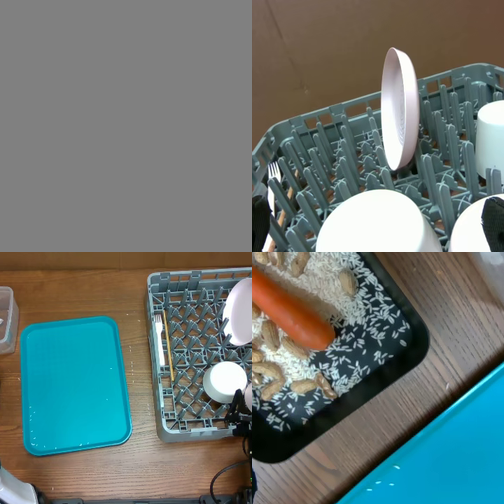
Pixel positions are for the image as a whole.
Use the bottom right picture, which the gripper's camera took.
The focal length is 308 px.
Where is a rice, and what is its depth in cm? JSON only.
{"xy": [320, 285], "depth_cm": 26.3}
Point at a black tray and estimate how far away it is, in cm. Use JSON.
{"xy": [302, 443], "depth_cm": 28.3}
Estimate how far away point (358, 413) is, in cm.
30.1
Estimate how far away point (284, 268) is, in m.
0.256
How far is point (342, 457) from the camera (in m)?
0.312
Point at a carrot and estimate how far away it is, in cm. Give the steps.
Pixel: (264, 295)
Edge pixels: (252, 302), (272, 279)
Span in pixels = sqrt((272 - 252)^2 + (302 - 279)^2) = 30 px
Real span: about 2.5 cm
Depth = focal length * real span / span in pixels = 308 * 2.5 / 30 = 25.7 cm
